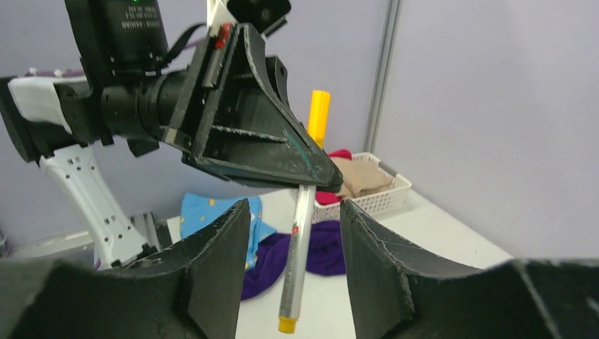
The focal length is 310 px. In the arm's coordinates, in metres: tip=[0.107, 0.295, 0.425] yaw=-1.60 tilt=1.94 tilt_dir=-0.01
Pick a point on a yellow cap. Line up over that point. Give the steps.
Yellow cap: pixel (321, 97)
Where the gripper would land: (292, 244)
Error right in the picture: about 0.013 m
Error up in the picture: about 0.057 m
Picture right, in the arm's axes = (cos(yaw), sin(yaw)) = (cos(-1.60), sin(-1.60)) = (-0.029, -1.000)
Picture up, in the arm's axes = (-sin(yaw), cos(yaw)) = (1.000, -0.029)
Move = error right * picture right + error up * picture up = 0.013 * (-0.029, -1.000) + 0.057 * (1.000, -0.029) = (0.057, -0.015) m
New position = tip + move = (0.107, 0.295) + (0.057, -0.015) = (0.164, 0.280) m
Distance to move = sqrt(0.057^2 + (-0.015)^2) = 0.059 m
Lined up before moving (within 0.02 m)? 0.059 >= 0.02, so no
